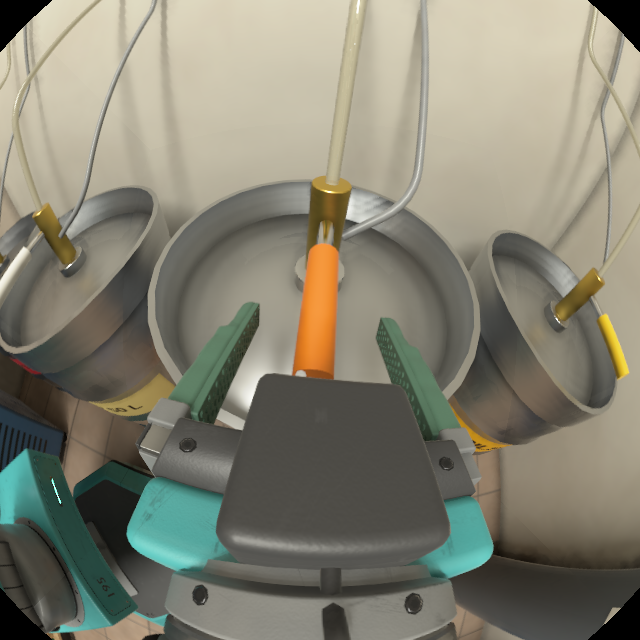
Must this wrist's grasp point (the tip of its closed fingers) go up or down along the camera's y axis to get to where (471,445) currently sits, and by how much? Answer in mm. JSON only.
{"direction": "down", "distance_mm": 43}

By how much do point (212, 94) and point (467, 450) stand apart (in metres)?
0.59

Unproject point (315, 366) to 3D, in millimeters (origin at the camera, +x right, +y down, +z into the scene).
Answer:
(-2, 24, 131)

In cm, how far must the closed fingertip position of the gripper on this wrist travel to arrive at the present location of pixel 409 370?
7.5

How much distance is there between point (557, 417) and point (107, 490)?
901mm

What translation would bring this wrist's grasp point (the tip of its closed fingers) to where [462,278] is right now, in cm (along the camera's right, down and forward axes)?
(18.8, -5.5, 12.3)

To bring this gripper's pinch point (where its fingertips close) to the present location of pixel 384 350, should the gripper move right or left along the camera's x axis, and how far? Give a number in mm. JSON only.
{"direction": "right", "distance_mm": 39}

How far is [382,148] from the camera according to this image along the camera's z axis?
1.321ft

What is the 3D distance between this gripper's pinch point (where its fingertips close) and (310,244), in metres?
0.11

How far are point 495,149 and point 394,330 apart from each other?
0.52m

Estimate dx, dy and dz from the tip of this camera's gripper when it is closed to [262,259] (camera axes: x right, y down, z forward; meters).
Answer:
(-0.076, -0.081, 0.154)

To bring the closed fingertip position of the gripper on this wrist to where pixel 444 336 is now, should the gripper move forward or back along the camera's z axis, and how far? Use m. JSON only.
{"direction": "forward", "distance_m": 0.139}

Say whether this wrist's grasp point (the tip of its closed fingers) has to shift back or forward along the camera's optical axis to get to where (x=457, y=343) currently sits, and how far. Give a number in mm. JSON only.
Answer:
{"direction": "forward", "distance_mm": 99}

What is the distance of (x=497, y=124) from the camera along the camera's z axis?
0.979ft

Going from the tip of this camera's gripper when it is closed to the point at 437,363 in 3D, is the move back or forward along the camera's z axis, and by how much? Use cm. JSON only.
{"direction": "forward", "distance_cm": 11.6}

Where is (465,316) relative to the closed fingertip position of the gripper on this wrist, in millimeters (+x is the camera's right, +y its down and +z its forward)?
(178, -5, 102)

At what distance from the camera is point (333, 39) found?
22.5 centimetres

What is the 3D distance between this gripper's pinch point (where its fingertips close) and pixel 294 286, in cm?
13.8

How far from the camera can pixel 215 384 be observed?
9.0 cm

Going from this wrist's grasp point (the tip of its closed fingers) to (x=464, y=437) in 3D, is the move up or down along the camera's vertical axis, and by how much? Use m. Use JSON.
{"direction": "down", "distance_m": 0.041}
